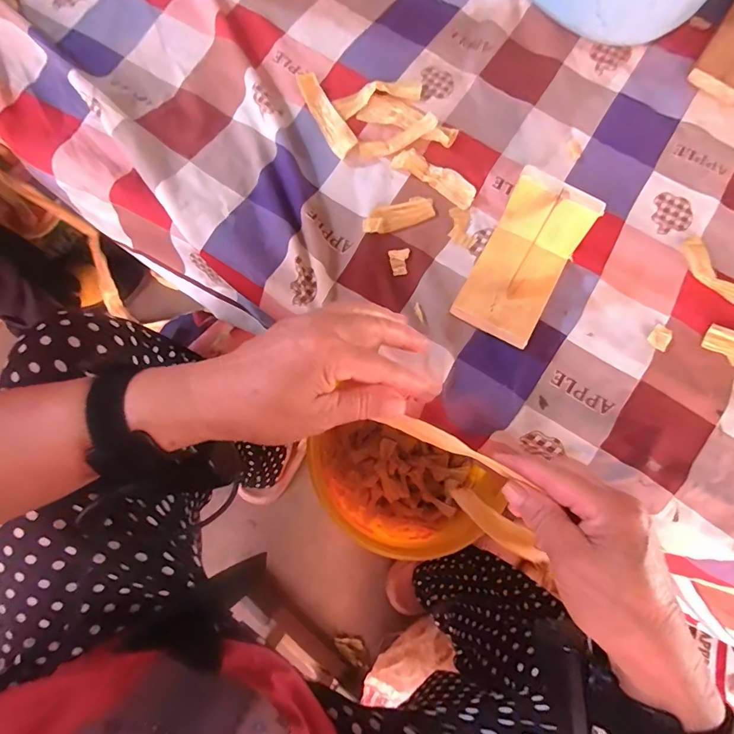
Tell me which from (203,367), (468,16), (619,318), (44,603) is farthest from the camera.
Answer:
(468,16)

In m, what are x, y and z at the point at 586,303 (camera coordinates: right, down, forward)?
(0.214, -0.062, 0.442)

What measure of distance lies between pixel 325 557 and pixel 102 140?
2.145 ft

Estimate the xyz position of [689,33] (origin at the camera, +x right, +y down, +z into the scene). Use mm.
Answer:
(374, -387, 526)

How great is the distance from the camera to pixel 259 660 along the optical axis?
352mm

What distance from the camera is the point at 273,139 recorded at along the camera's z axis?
1.603 ft

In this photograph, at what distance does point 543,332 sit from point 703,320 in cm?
15.6

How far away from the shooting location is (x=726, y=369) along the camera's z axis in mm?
423

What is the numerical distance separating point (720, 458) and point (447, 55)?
1.668ft

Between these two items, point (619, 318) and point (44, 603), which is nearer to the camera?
point (44, 603)

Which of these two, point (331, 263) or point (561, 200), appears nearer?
point (561, 200)

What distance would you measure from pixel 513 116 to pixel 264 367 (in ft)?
1.45

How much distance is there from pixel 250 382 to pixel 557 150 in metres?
0.44

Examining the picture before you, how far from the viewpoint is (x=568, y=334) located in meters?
0.43

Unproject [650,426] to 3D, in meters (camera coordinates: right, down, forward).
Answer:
(0.254, 0.053, 0.406)

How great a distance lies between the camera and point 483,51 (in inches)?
20.77

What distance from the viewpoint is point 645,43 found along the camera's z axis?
1.666 feet

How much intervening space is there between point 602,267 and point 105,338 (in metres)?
0.46

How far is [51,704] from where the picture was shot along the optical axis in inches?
8.95

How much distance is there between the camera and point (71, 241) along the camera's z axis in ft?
2.72

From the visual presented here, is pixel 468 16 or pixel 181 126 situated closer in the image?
pixel 181 126

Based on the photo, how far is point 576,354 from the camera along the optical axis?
1.404 ft

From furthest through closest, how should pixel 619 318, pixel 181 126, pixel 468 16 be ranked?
pixel 468 16, pixel 181 126, pixel 619 318
